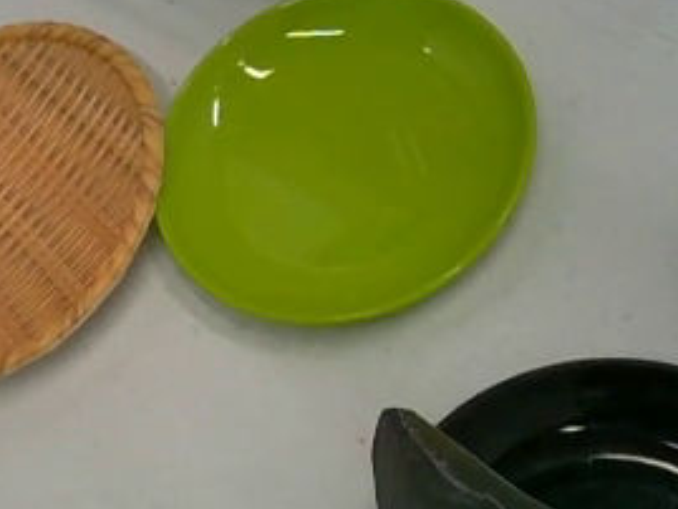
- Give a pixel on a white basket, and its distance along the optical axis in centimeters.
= Not found.
